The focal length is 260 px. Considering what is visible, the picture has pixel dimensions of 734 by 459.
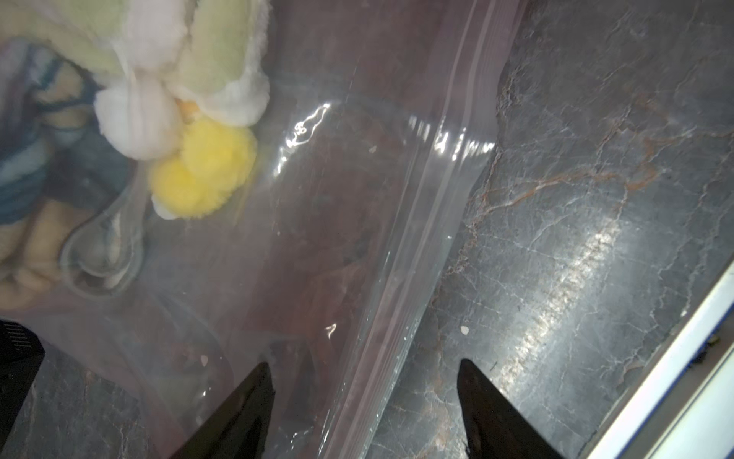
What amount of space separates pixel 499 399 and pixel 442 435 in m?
0.11

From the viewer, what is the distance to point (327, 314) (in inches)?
7.39

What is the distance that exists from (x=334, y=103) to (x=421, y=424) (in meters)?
0.21

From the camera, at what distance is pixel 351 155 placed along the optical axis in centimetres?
18.7

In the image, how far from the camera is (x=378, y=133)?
182 mm

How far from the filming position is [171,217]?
0.24 metres

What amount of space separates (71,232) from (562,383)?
1.195ft

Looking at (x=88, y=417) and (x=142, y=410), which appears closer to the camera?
(x=142, y=410)

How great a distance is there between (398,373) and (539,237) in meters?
0.12

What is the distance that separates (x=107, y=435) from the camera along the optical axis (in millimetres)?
260

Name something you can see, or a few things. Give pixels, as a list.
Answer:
- zip-seal strip (416,238)
- round valve (101,258)

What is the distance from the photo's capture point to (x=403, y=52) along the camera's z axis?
0.583ft

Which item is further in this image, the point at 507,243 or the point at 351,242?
the point at 351,242

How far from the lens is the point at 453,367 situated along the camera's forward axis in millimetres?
158

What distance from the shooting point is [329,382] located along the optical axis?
0.18m

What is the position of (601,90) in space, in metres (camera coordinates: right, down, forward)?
(0.130, -0.070, 0.140)

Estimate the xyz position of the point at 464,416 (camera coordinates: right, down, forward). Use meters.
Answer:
(0.035, 0.062, 0.089)

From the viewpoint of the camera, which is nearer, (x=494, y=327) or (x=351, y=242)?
(x=494, y=327)
